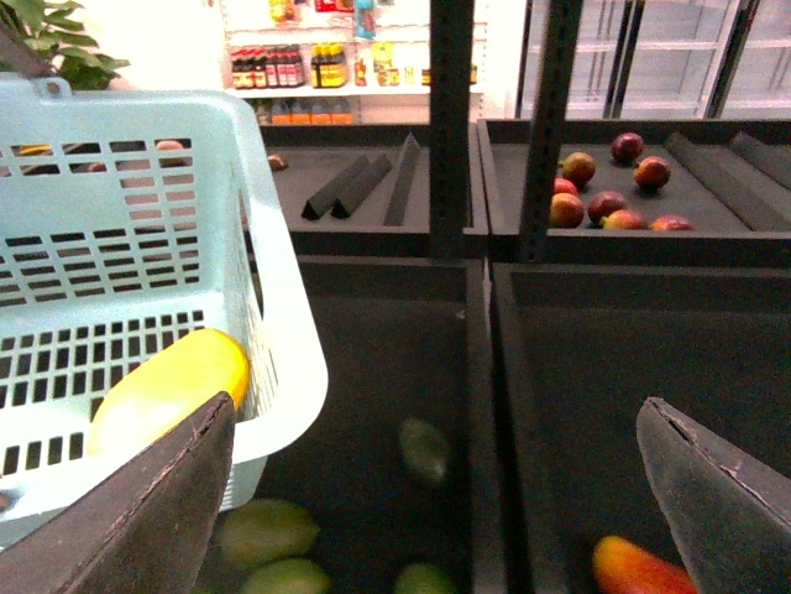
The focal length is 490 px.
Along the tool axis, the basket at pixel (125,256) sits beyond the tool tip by 29.2 centimetres.
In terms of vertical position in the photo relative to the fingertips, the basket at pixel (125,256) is further up.
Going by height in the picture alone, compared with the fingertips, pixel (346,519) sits lower.
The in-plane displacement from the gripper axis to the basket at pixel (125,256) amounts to 23.2 centimetres left and 9.9 centimetres down.
